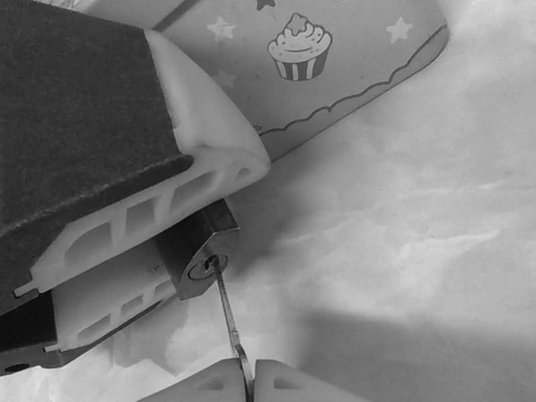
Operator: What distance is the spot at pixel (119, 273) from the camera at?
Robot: Estimated at 11.0 centimeters.
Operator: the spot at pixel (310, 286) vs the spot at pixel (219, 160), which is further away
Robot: The spot at pixel (310, 286), by depth.
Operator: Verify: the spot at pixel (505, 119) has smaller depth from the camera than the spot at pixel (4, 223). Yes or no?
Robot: No.
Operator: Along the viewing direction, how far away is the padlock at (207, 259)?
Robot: The padlock at (207, 259) sits about 10.6 centimeters away.
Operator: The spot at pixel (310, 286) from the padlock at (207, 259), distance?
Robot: Somewhere around 2.9 centimeters.
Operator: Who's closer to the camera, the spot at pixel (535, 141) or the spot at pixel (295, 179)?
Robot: It looks like the spot at pixel (535, 141) is nearer.
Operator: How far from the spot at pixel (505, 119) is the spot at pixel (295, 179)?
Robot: Straight line: 6.0 centimeters.
